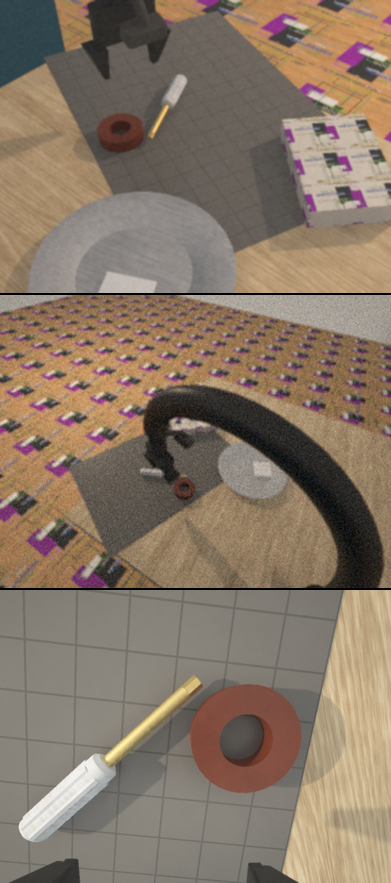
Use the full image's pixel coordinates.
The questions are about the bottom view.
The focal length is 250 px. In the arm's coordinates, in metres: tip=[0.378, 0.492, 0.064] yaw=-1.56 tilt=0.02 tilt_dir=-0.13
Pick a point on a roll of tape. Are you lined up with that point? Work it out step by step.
Roll of tape: pixel (270, 749)
Going straight down, the gripper lands at: (170, 799)
Gap right in the picture ≈ 0.060 m
Gap up in the picture ≈ 0.041 m
Picture right, in the arm's axes = (cos(yaw), sin(yaw)) = (cos(-1.56), sin(-1.56)) = (0.011, -1.000)
Picture up, in the arm's axes = (-sin(yaw), cos(yaw)) = (1.000, 0.011)
Move = gap right · picture right + gap up · picture up = 0.060 · (0.011, -1.000) + 0.041 · (1.000, 0.011) = (0.042, -0.060) m
Goal = tip + move = (0.378, 0.492) + (0.042, -0.060) = (0.420, 0.432) m
Length of the move = √(0.042² + (-0.060)²) = 0.073 m
Lined up (within 0.02 m)? 0.073 ≥ 0.02, so no
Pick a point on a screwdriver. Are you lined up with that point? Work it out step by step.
Screwdriver: pixel (96, 772)
Going straight down, the gripper lands at: (170, 799)
Gap right in the picture ≈ -0.045 m
Gap up in the picture ≈ 0.024 m
Picture right, in the arm's axes = (cos(yaw), sin(yaw)) = (cos(-1.56), sin(-1.56)) = (0.011, -1.000)
Picture up, in the arm's axes = (-sin(yaw), cos(yaw)) = (1.000, 0.011)
Move = gap right · picture right + gap up · picture up = -0.045 · (0.011, -1.000) + 0.024 · (1.000, 0.011) = (0.024, 0.045) m
Goal = tip + move = (0.378, 0.492) + (0.024, 0.045) = (0.402, 0.537) m
Length of the move = √(0.024² + 0.045²) = 0.051 m
Lined up (within 0.02 m)? 0.051 ≥ 0.02, so no
